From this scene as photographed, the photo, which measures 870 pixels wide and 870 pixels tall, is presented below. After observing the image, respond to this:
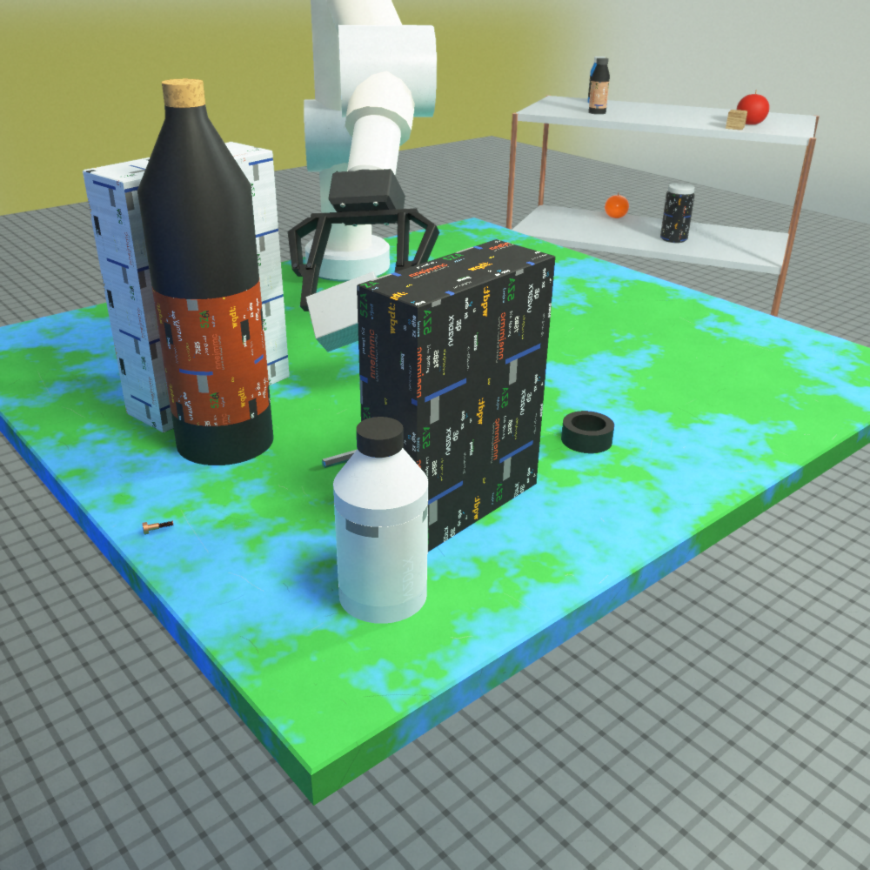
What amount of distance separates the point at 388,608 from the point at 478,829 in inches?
43.07

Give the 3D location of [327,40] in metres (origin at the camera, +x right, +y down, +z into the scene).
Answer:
(-0.132, -0.486, 1.084)

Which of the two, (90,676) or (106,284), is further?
(90,676)

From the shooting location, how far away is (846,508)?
7.881 feet

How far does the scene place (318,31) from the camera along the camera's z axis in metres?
1.09

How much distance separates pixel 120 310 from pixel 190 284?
5.17 inches

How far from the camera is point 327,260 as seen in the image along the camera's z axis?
1.18m

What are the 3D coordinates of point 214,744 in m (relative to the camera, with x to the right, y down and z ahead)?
(-0.420, 0.590, 1.677)

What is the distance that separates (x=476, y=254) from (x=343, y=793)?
1230 millimetres

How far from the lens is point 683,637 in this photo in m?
1.95

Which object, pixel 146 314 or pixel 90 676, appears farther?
pixel 90 676

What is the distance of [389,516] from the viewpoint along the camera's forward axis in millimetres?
558

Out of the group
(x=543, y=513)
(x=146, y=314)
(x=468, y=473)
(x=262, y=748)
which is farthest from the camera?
(x=262, y=748)

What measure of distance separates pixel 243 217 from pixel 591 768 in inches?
51.68

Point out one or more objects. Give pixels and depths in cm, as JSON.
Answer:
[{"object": "bolt", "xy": [155, 526], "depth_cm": 68.5}, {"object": "box", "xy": [461, 373], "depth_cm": 62.1}]

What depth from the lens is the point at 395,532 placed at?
1.856 feet

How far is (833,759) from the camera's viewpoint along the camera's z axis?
166.7cm

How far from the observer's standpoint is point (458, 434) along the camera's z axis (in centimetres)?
64.5
